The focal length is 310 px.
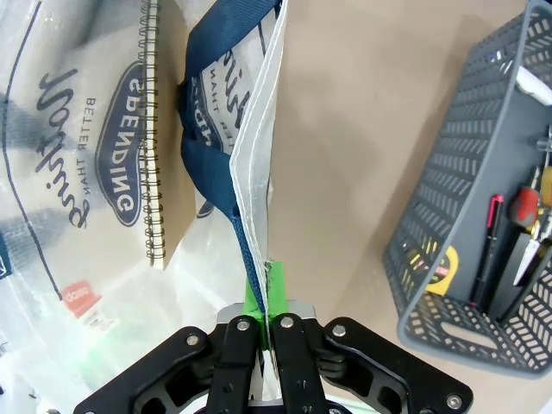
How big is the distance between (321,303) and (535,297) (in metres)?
0.236

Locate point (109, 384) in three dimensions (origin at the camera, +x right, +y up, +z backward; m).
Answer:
(-0.050, -0.051, -0.074)

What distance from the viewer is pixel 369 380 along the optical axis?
0.284 feet

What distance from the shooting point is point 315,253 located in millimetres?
337

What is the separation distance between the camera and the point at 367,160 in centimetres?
31.2

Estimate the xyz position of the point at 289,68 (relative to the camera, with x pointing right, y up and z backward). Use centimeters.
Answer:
(1.3, 15.3, -30.6)

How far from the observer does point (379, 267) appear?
329mm

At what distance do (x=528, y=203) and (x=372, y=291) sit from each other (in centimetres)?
19.5

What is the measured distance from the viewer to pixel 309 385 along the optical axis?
7.5 cm

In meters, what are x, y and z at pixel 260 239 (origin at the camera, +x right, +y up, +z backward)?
(-0.006, -0.010, -0.117)

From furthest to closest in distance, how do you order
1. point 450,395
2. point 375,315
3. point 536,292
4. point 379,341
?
point 375,315 → point 536,292 → point 379,341 → point 450,395

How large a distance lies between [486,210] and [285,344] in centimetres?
26.5

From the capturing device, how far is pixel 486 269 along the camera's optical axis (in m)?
0.256

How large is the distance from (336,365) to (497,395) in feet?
1.533

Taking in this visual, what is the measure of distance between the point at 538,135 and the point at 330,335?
314 millimetres

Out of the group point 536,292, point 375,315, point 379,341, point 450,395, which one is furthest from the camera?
point 375,315

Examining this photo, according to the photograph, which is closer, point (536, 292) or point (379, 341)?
point (379, 341)

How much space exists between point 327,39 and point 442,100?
0.458 feet

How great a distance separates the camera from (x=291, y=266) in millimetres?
344

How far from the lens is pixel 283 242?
0.340 m

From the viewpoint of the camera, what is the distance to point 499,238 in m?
0.253

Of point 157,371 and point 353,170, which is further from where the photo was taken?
point 353,170

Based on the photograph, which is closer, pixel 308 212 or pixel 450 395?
pixel 450 395
